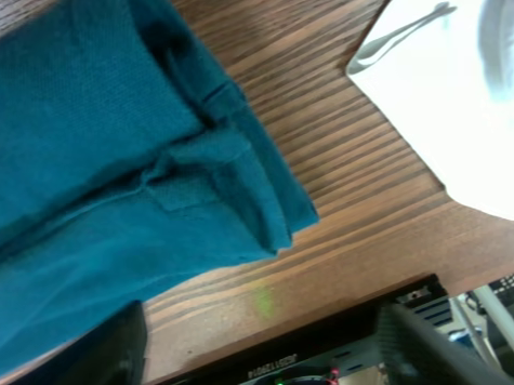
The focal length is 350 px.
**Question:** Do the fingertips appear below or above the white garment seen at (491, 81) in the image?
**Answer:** Below.

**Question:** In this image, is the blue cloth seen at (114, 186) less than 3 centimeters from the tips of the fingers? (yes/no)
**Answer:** No.

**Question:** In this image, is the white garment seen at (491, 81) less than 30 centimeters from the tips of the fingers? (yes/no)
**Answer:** Yes.

